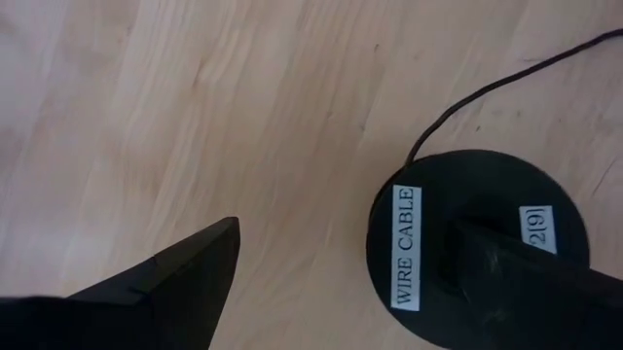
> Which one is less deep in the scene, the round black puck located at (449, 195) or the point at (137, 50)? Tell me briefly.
The round black puck located at (449, 195), it seems.
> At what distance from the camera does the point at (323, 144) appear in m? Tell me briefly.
About 0.143 m.
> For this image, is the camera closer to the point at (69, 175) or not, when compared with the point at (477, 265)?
No
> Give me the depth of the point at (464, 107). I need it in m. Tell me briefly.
Depth: 0.131 m.
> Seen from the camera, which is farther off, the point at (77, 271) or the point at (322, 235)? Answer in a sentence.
The point at (77, 271) is the more distant one.
